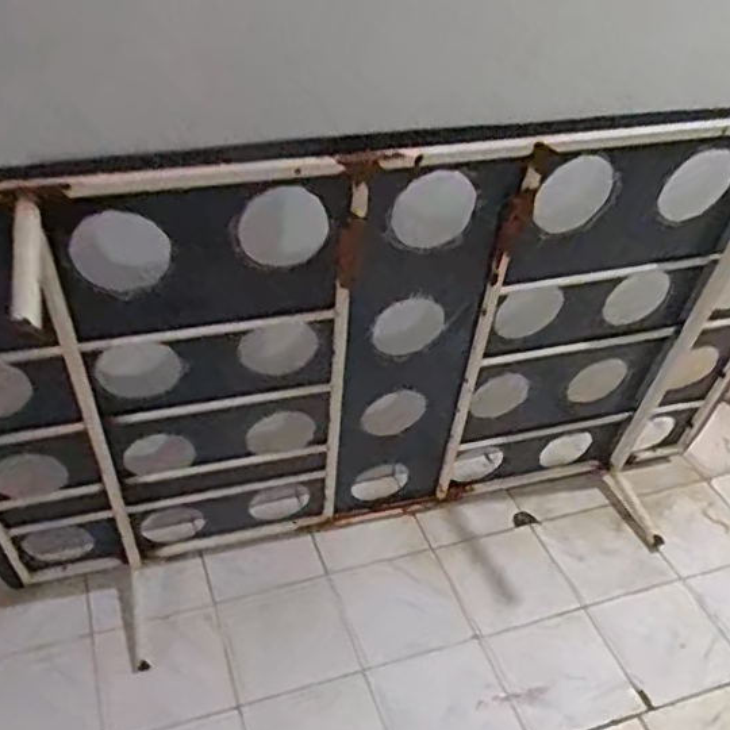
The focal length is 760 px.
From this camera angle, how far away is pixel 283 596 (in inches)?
71.83

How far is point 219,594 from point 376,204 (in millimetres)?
1015

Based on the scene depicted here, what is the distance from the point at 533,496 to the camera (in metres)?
2.057

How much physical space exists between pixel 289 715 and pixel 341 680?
0.437ft

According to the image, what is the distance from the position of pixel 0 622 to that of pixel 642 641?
1.499 meters

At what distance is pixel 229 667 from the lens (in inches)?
64.96

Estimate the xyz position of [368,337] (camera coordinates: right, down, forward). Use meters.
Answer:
(0.007, -0.050, 1.570)

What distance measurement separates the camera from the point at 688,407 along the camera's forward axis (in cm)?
208.7

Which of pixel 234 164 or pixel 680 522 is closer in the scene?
pixel 234 164

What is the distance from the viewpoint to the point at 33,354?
1317 mm

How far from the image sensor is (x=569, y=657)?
5.505ft

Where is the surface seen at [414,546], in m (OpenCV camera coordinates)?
(0.130, 0.482, 1.948)

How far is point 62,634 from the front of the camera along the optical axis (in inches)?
64.99

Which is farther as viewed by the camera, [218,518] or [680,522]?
[680,522]

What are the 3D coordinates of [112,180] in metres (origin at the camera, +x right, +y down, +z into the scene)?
(-0.369, -0.263, 1.163)

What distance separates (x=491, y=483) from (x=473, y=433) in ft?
0.698

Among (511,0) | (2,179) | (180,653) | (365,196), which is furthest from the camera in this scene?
(511,0)

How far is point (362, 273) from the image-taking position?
1.456 metres

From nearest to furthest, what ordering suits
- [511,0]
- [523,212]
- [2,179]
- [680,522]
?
1. [2,179]
2. [523,212]
3. [511,0]
4. [680,522]

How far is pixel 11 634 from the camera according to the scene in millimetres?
1642

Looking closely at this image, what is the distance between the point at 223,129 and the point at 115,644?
1189mm

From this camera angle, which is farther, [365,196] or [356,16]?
[356,16]

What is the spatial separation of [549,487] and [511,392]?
0.390m
